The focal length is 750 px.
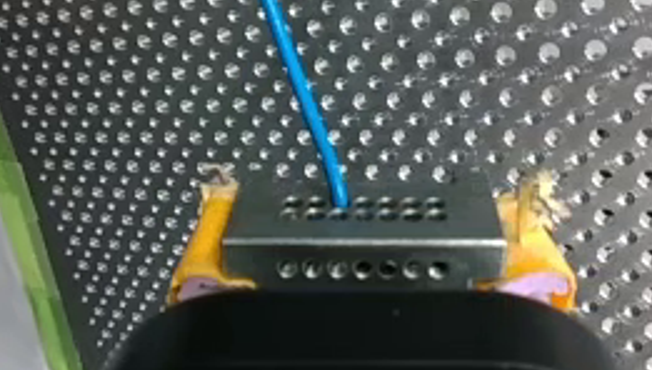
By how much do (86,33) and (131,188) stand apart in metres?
0.106

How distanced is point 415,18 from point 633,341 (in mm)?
194

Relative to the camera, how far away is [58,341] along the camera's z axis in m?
0.633

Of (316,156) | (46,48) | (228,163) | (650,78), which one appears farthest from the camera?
(46,48)

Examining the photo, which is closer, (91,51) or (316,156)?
(316,156)

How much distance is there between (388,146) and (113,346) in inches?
12.63

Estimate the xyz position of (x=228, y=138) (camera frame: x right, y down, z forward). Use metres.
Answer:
(-0.058, -0.028, 0.450)

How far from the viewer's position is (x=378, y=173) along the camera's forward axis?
407mm

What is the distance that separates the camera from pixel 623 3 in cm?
30.9

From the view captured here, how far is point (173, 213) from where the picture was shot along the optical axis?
0.501m

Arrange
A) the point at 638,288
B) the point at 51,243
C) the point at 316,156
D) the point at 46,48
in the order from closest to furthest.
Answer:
the point at 638,288 → the point at 316,156 → the point at 46,48 → the point at 51,243

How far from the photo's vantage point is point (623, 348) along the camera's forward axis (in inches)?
14.76

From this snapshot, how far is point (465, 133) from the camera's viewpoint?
0.369 m

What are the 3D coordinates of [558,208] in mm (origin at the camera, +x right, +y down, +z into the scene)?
(113, 12, 361)

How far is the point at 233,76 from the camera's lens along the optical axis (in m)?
0.430

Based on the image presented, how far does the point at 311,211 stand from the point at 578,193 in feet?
0.877

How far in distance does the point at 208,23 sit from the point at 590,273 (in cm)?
24.6

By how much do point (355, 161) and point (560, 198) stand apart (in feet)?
0.368

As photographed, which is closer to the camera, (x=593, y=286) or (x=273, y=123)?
(x=593, y=286)

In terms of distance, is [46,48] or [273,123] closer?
[273,123]

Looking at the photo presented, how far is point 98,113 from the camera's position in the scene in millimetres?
497

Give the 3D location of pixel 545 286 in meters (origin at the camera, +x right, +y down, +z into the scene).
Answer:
(0.033, 0.015, 0.111)

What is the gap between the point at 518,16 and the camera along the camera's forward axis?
1.092 feet
